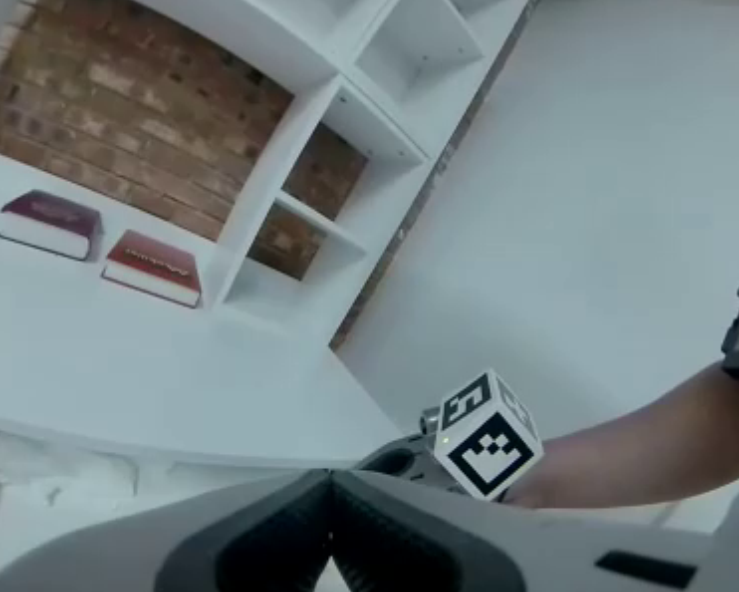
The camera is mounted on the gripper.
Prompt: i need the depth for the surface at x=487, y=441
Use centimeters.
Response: Close to 20.6 centimetres.

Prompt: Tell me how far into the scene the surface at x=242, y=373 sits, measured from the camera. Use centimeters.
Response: About 38.0 centimetres from the camera.

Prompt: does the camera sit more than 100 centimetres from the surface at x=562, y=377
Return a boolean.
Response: false

